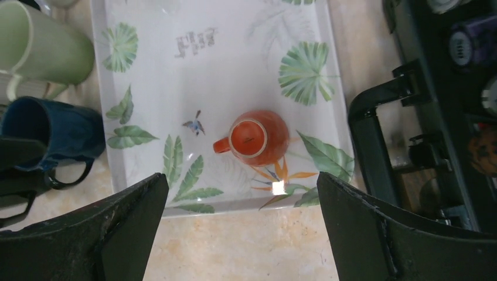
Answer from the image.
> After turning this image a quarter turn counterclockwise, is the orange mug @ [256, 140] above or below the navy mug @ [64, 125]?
Above.
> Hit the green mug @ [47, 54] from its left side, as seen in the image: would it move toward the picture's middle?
Yes.
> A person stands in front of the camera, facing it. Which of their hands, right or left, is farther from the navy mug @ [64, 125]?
Left.
